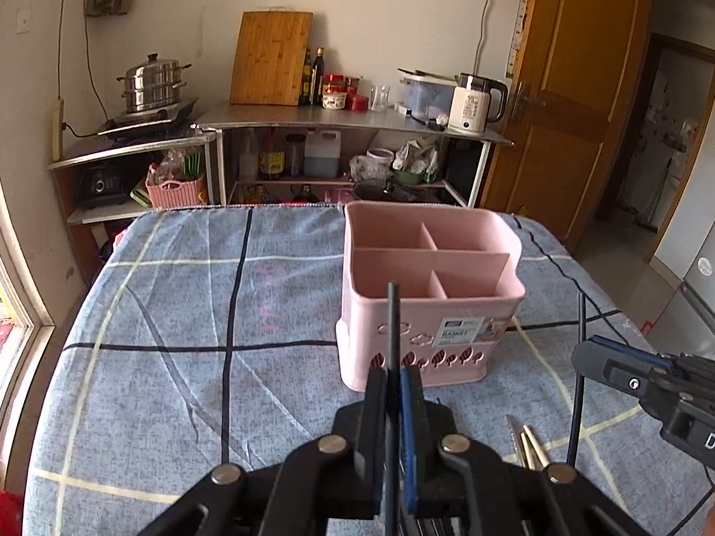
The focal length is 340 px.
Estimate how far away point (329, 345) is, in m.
0.341
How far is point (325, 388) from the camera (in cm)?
30.0
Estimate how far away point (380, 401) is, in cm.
9.7
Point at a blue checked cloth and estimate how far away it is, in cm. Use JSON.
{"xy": [133, 421], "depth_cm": 22.3}
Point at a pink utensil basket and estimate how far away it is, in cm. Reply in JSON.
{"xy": [453, 259], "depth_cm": 29.0}
